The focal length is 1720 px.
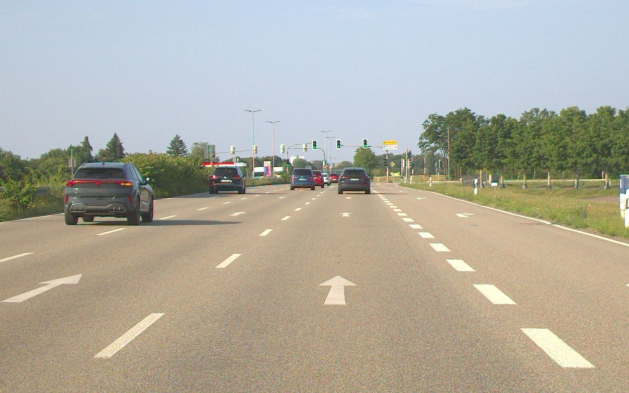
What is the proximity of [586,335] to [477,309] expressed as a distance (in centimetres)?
279

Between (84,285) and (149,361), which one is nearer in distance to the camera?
(149,361)

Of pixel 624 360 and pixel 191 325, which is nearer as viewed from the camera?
pixel 624 360

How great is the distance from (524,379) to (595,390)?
0.86 m

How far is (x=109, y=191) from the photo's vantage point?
42.1m

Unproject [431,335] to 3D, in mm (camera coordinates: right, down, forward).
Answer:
(1048, 1241, 15456)

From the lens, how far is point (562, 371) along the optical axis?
41.8 ft

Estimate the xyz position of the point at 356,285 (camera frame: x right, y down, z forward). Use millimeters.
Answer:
(529, 1096, 21470)

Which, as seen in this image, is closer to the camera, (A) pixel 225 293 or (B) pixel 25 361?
(B) pixel 25 361

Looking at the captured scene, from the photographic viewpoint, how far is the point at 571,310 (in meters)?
17.9

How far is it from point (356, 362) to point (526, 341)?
224 cm

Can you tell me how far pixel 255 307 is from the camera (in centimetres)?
1826

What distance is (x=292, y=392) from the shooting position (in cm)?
1161

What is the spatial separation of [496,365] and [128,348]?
3.12 meters

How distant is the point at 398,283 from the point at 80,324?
661 cm

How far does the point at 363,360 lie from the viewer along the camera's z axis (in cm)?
1342

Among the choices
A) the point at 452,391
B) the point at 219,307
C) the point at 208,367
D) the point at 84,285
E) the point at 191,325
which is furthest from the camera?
the point at 84,285

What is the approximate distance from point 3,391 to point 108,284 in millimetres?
9874

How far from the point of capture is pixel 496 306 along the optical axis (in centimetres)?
1851

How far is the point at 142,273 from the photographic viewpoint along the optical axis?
23840 mm

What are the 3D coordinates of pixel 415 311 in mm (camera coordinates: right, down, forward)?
(1038, 1179, 17788)

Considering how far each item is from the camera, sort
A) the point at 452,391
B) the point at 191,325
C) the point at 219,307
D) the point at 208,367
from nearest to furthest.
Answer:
the point at 452,391
the point at 208,367
the point at 191,325
the point at 219,307

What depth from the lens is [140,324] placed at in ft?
53.3
